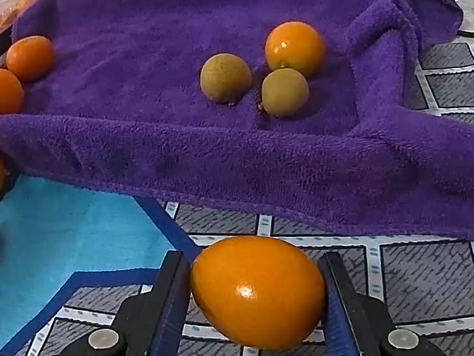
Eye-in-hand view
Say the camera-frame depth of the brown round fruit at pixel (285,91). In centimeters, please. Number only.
19.2

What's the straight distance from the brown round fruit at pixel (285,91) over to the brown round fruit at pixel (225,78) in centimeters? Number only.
3.5

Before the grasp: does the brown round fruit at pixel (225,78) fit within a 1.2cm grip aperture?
no

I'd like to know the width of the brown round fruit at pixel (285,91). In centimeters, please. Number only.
2.3

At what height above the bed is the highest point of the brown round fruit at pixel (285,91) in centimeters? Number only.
2.3

